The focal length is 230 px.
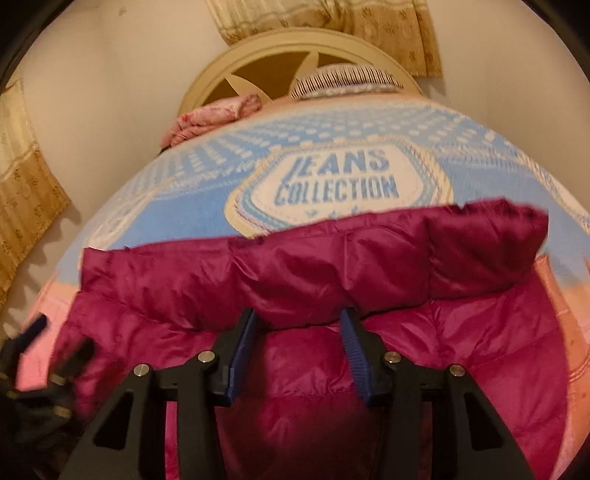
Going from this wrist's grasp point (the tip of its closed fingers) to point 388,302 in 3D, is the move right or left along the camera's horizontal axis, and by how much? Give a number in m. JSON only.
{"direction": "right", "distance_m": 0.052}

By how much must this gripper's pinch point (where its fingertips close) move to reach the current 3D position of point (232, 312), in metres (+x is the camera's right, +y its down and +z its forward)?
(-0.041, 0.000, 0.006)

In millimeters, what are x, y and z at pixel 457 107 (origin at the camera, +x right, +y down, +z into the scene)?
(1197, -1087, 1087)

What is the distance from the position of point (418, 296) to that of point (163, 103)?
212.4 cm

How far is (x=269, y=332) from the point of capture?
0.443 feet

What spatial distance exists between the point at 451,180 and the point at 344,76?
1100 mm

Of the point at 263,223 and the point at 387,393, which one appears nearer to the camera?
the point at 387,393

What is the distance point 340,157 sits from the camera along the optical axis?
1.216 ft

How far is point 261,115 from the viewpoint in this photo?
93.5 centimetres

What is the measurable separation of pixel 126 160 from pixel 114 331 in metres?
2.187

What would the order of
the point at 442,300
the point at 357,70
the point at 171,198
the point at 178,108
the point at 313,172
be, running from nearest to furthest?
the point at 442,300
the point at 313,172
the point at 171,198
the point at 357,70
the point at 178,108

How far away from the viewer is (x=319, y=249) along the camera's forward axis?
0.126 metres

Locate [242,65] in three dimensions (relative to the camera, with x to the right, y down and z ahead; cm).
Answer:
(-37.0, -129.2, 111.3)

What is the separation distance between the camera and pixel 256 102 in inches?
45.86

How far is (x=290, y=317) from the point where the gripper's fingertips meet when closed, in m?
0.006

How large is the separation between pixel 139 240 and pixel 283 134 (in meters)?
0.454

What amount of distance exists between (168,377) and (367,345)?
7.9cm

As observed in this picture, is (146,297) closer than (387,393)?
No

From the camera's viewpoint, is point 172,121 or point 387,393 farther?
point 172,121

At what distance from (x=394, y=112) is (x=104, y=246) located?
0.903 metres

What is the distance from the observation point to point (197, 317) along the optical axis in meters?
0.141

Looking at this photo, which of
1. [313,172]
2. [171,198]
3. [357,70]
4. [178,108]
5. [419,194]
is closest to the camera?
[419,194]

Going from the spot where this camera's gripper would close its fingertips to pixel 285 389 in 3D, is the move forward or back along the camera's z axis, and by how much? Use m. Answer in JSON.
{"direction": "back", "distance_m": 0.027}

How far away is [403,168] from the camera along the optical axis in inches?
11.81

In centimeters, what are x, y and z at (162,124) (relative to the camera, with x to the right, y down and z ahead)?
(-115.9, -112.4, 147.6)

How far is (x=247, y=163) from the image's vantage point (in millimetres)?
458

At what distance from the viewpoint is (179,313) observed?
0.467ft
